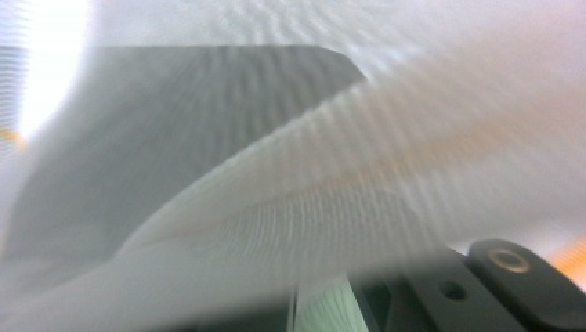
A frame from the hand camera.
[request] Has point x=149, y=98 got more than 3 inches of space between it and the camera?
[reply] yes
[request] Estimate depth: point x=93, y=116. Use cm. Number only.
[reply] 16.0
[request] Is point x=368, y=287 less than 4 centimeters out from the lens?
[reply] no
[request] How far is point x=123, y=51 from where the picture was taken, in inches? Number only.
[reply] 6.6
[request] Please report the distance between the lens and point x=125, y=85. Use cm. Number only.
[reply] 16.3
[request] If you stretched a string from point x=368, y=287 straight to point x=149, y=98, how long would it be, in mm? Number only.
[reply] 145
